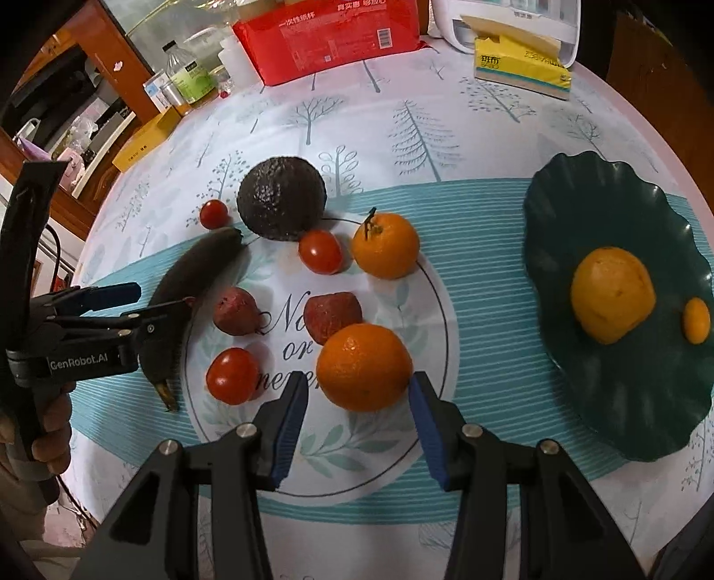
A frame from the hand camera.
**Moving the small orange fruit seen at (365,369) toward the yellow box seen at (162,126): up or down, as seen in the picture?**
up

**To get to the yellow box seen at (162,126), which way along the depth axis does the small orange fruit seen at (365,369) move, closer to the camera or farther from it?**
farther

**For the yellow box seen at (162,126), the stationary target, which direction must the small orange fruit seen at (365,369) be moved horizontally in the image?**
left

